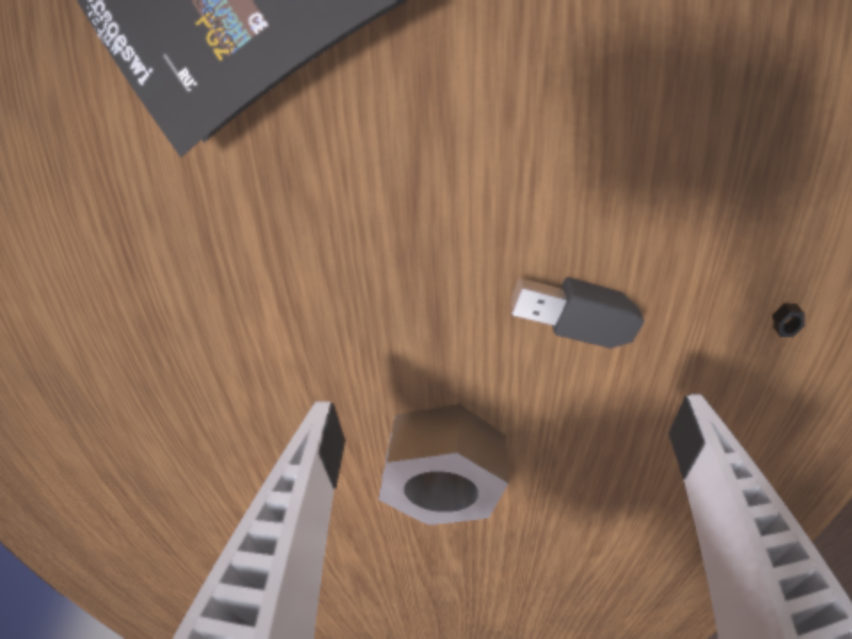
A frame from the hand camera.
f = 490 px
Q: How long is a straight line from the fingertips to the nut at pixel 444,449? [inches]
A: 1.2 in
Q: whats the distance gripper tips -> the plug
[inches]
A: 1.3 in
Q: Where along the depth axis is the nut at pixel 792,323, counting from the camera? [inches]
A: 5.1 in
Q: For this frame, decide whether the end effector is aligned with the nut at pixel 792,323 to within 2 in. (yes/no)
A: no
